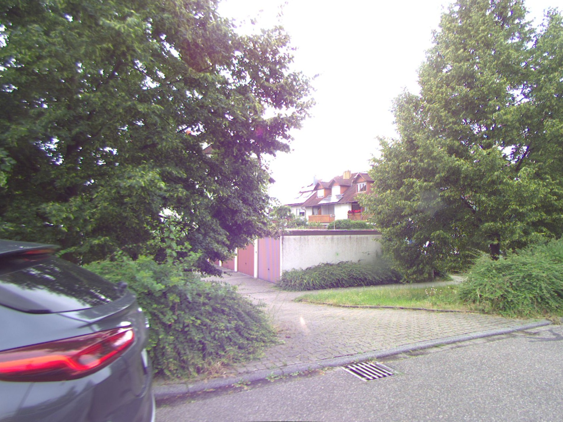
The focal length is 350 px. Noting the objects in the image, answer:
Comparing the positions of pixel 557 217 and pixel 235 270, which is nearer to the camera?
pixel 557 217

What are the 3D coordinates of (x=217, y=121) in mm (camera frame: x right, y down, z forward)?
(-981, -1322, 5346)

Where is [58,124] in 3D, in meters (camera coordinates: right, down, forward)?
(-3.37, -1.26, 5.27)

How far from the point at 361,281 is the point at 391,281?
1.39m

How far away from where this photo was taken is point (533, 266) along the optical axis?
6.68 metres

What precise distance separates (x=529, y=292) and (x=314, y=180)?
5051 cm

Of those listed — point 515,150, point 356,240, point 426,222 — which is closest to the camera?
point 426,222

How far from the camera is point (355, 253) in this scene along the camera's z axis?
17.6 m

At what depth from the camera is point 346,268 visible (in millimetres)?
15988

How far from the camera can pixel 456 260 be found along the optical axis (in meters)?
10.5

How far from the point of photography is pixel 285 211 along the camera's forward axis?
160 feet

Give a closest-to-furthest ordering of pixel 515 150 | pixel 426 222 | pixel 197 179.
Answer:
pixel 197 179
pixel 426 222
pixel 515 150

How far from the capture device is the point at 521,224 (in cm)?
924

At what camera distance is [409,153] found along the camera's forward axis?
1090 centimetres

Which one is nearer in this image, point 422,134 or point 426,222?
point 422,134

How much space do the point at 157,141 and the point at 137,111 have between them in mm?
491

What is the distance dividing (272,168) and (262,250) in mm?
9450

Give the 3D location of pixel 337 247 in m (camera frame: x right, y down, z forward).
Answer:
(2.79, 1.71, 17.06)

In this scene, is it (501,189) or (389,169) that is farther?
(389,169)

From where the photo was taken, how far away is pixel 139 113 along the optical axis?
15.9 feet

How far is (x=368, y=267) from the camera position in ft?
54.0

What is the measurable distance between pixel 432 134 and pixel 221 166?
6.32m

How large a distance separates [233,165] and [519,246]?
23.2 feet
